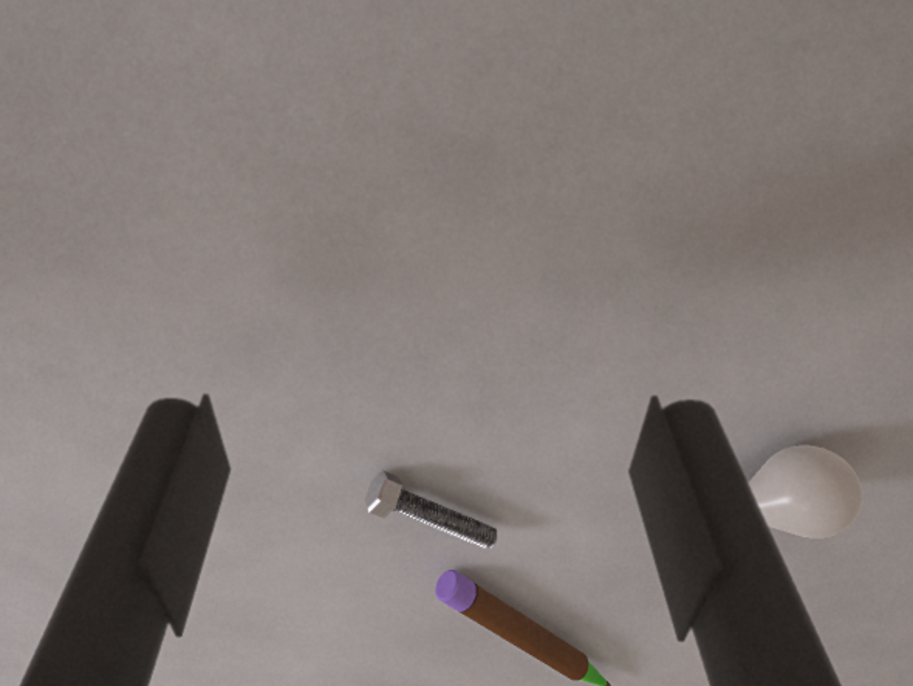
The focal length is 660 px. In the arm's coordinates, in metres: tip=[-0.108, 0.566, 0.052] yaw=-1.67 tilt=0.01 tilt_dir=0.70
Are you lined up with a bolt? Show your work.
Bolt: at (424, 510)
Where the gripper would land: (430, 291)
Error right in the image ≈ -0.002 m
Error up in the image ≈ -0.082 m
Image right, in the arm's axes = (cos(yaw), sin(yaw)) = (cos(-1.67), sin(-1.67)) = (-0.099, -0.995)
Image up, in the arm's axes = (-sin(yaw), cos(yaw)) = (0.995, -0.099)
Move = error right × image right + error up × image up = -0.002 × (-0.099, -0.995) + (-0.082) × (0.995, -0.099) = (-0.081, 0.010) m
Target = tip + move = (-0.108, 0.566) + (-0.081, 0.010) = (-0.189, 0.576) m
Length of the move = √((-0.081)² + 0.010²) = 0.082 m
Lined up (within 0.02 m)? 0.082 ≥ 0.02, so no
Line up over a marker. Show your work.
Marker: at (516, 627)
Where the gripper would land: (430, 291)
Error right in the image ≈ 0.034 m
Error up in the image ≈ -0.153 m
Image right, in the arm's axes = (cos(yaw), sin(yaw)) = (cos(-1.67), sin(-1.67)) = (-0.099, -0.995)
Image up, in the arm's axes = (-sin(yaw), cos(yaw)) = (0.995, -0.099)
Move = error right × image right + error up × image up = 0.034 × (-0.099, -0.995) + (-0.153) × (0.995, -0.099) = (-0.156, -0.019) m
Target = tip + move = (-0.108, 0.566) + (-0.156, -0.019) = (-0.264, 0.547) m
Length of the move = √((-0.156)² + (-0.019)²) = 0.157 m
Lined up already (within 0.02 m)? 0.157 ≥ 0.02, so no
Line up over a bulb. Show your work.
Bulb: at (808, 491)
Where the gripper would land: (430, 291)
Error right in the image ≈ 0.107 m
Error up in the image ≈ -0.053 m
Image right, in the arm's axes = (cos(yaw), sin(yaw)) = (cos(-1.67), sin(-1.67)) = (-0.099, -0.995)
Image up, in the arm's axes = (-sin(yaw), cos(yaw)) = (0.995, -0.099)
Move = error right × image right + error up × image up = 0.107 × (-0.099, -0.995) + (-0.053) × (0.995, -0.099) = (-0.063, -0.101) m
Target = tip + move = (-0.108, 0.566) + (-0.063, -0.101) = (-0.171, 0.465) m
Length of the move = √((-0.063)² + (-0.101)²) = 0.119 m
Lined up already (within 0.02 m)? 0.119 ≥ 0.02, so no
